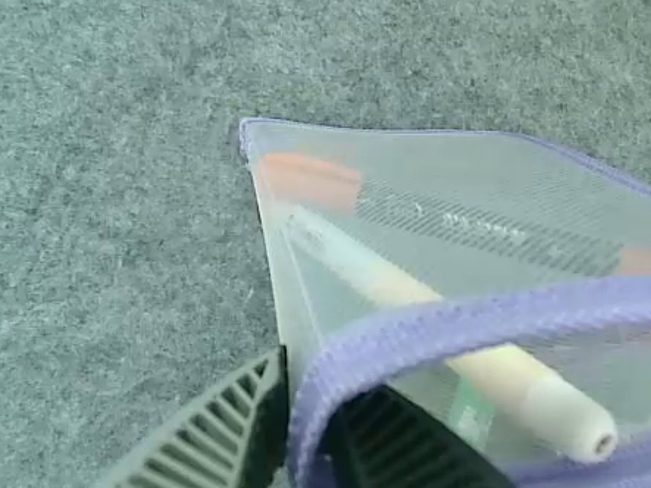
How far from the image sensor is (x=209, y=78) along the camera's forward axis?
0.945 ft

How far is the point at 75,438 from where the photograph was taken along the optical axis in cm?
25.8

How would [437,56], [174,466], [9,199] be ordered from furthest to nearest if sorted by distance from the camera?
[437,56] > [9,199] > [174,466]

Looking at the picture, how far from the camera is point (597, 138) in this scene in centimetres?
33.7

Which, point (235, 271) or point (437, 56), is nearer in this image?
point (235, 271)

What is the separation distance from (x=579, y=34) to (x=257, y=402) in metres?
0.30

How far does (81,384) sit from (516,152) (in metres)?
0.21

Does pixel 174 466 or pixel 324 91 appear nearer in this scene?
pixel 174 466

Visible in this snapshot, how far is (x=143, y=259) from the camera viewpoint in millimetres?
272

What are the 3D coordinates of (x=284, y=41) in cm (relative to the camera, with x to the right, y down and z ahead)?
(-1.8, -9.0, 29.9)

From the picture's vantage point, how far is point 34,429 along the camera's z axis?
0.836ft

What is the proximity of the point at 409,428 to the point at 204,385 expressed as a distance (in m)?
0.18

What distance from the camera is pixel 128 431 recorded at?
0.865 feet

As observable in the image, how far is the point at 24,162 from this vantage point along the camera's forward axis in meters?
0.27

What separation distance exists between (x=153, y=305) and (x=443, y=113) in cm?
15.9

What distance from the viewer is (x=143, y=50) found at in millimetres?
282

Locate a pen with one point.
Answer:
[534, 400]

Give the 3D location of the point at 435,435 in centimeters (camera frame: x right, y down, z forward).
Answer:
(1.8, 3.2, 10.8)
